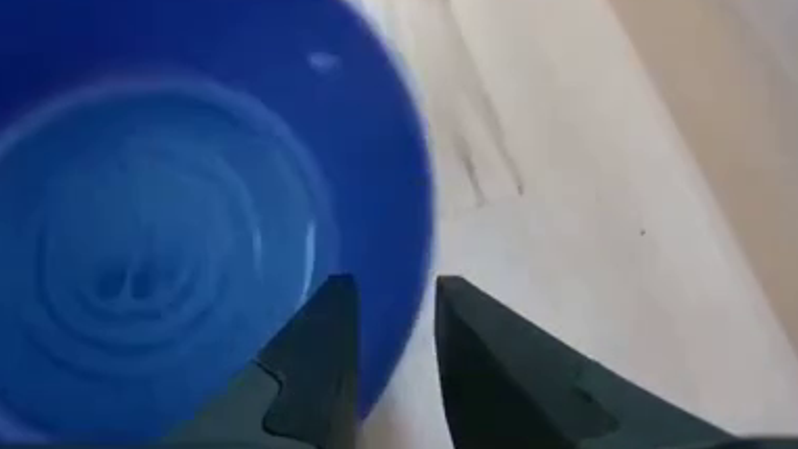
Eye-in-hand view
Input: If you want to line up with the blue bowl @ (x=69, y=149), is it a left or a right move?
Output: left
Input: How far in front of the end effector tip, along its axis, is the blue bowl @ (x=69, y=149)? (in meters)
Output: 0.056
